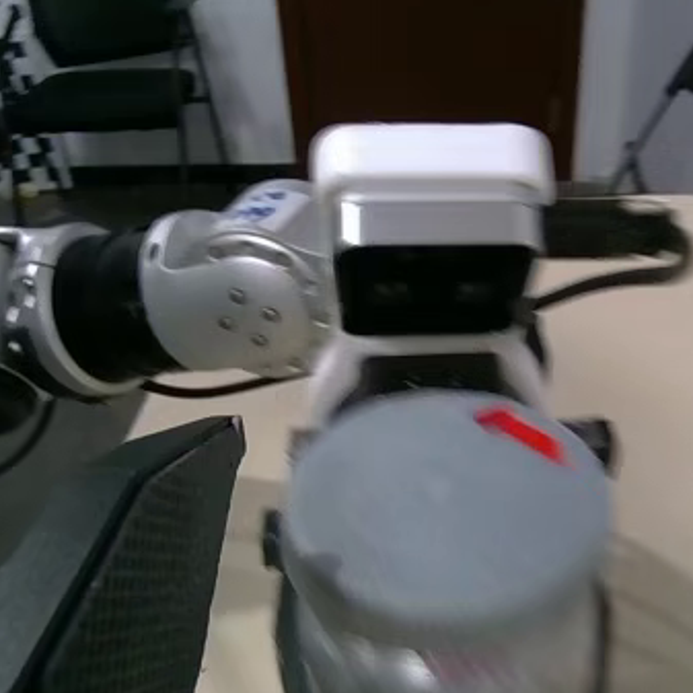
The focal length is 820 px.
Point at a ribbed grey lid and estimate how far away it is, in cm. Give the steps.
Location: (447, 513)
Opposite edges: (286, 519), (609, 519)
Apparent size = 609 − 286 = 323 px
Real size ≈ 4.6 cm
Depth = focal length × real size / apparent size = 820 × 4.6 / 323 = 11.7 cm
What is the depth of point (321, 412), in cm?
20.4
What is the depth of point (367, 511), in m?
0.117
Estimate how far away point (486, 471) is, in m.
0.121
